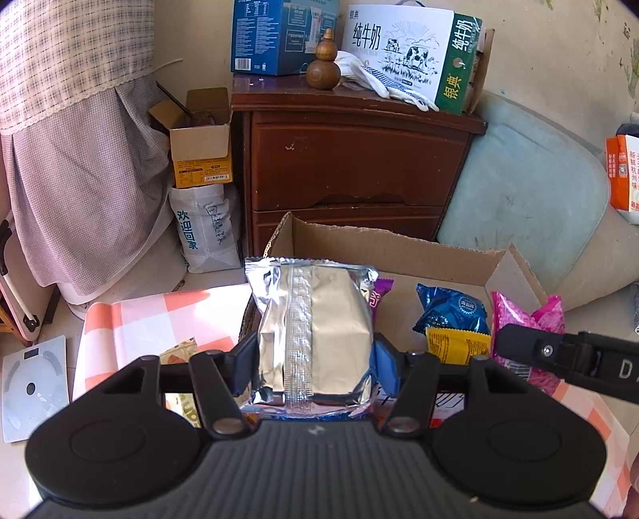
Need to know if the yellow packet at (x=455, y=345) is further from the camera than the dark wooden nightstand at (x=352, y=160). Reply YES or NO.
NO
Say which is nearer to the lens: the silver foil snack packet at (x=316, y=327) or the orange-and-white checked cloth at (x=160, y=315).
silver foil snack packet
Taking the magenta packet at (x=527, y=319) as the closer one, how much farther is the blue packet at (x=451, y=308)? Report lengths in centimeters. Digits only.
12.4
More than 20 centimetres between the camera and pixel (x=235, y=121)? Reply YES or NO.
YES
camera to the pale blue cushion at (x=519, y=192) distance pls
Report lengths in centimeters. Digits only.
43.2
